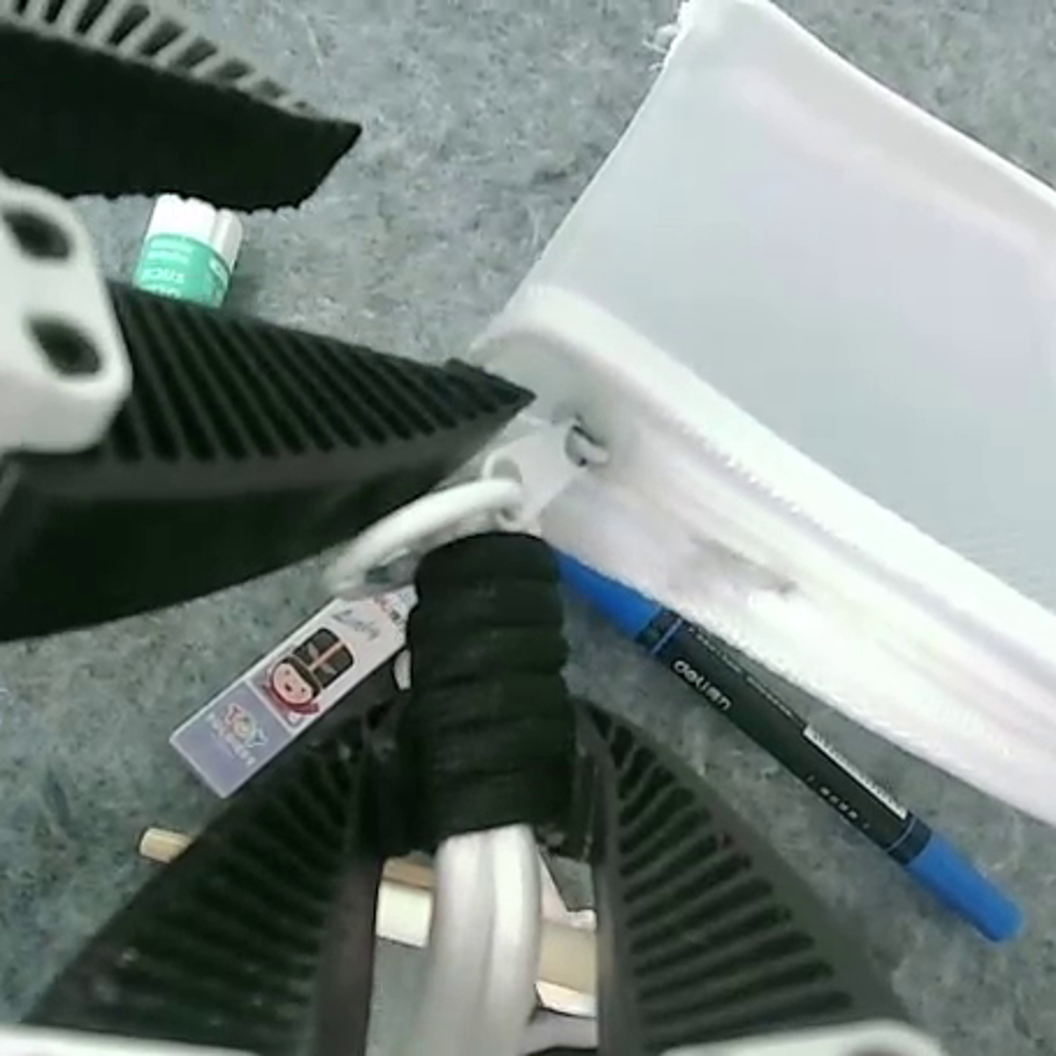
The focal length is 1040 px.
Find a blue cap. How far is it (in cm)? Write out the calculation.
Location: (941, 869)
Edges: (922, 851), (1016, 934)
Apparent size = √((1016 − 922)² + (934 − 851)²) = 125 px
Actual size ≈ 2.6 cm
Distance from the camera = focal length × actual size ÷ apparent size = 1040 × 2.6 ÷ 125 = 21.6 cm
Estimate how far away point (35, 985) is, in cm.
19.6
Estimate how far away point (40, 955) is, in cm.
19.8
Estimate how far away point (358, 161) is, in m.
0.276
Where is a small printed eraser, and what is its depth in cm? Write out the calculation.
Location: (321, 662)
Edges: (276, 648), (328, 711)
Apparent size = √((328 − 276)² + (711 − 648)²) = 82 px
Actual size ≈ 1.7 cm
Distance from the camera = focal length × actual size ÷ apparent size = 1040 × 1.7 ÷ 82 = 21.6 cm
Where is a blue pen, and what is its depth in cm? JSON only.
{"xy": [692, 655], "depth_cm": 23.7}
